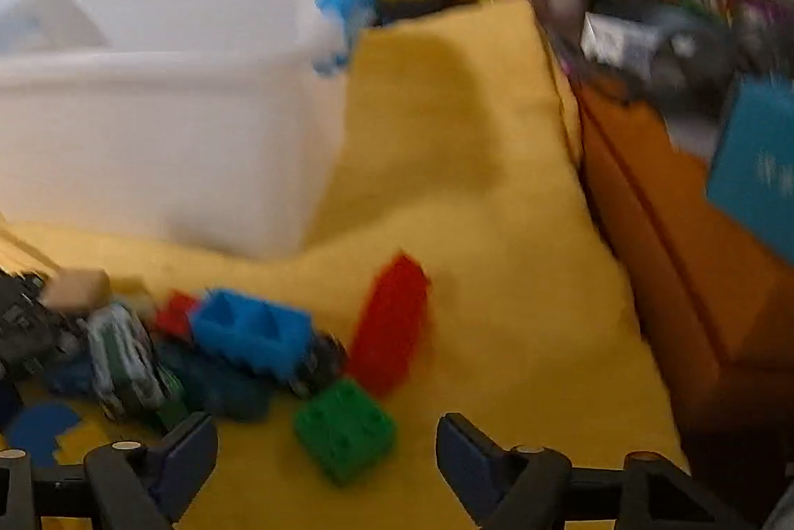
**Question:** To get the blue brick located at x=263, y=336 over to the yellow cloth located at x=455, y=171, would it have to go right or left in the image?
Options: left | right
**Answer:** right

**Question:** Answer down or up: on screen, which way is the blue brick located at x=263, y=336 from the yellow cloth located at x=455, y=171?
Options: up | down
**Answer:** down

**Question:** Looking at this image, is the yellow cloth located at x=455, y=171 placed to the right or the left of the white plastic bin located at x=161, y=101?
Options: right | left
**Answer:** right

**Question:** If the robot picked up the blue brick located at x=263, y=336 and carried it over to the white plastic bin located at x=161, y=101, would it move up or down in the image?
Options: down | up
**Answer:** up

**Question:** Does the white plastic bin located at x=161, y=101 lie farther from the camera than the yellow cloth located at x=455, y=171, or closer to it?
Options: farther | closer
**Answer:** closer

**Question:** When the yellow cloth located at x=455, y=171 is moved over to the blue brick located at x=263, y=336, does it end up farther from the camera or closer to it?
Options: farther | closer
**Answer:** closer

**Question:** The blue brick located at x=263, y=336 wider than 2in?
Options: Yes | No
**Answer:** No

